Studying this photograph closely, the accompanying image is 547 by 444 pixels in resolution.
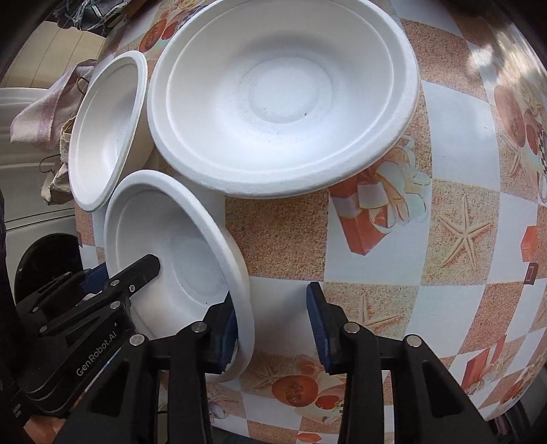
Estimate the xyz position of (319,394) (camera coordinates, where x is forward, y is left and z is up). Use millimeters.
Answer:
(121, -33, -119)

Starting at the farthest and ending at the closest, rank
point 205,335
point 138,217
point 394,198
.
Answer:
point 138,217, point 394,198, point 205,335

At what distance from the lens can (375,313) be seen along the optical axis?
10.0cm

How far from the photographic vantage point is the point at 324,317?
0.262 feet

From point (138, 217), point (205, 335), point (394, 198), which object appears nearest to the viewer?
point (205, 335)

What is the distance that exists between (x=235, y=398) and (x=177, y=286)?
0.12m

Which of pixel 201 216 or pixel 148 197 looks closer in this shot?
pixel 201 216

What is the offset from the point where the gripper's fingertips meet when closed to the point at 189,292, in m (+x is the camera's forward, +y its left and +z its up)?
(0.004, 0.060, -0.004)

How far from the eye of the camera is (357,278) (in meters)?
0.10

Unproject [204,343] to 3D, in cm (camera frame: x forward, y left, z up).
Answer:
(6.4, 2.5, -3.8)

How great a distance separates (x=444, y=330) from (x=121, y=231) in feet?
0.75

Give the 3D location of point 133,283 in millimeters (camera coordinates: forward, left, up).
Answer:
(101, 83, -29)

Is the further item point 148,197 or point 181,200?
point 148,197

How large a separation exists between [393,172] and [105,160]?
0.24m

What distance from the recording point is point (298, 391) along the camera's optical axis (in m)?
0.12

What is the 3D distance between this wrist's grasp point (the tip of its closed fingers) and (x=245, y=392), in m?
0.10

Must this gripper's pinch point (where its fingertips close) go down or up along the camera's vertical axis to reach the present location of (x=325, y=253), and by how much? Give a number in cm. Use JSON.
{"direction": "up", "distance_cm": 2.7}

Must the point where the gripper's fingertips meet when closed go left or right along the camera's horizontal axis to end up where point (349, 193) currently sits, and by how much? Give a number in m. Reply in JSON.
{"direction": "right", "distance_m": 0.034}

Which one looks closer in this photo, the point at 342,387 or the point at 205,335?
the point at 205,335

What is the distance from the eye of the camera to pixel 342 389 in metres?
0.12

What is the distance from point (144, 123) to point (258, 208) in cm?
10.3

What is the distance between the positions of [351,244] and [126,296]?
12.2 cm

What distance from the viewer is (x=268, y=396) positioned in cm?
13.3

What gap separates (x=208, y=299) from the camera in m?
0.13

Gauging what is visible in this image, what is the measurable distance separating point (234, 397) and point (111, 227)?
0.17 m

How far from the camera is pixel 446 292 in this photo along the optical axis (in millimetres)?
87

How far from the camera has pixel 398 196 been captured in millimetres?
88
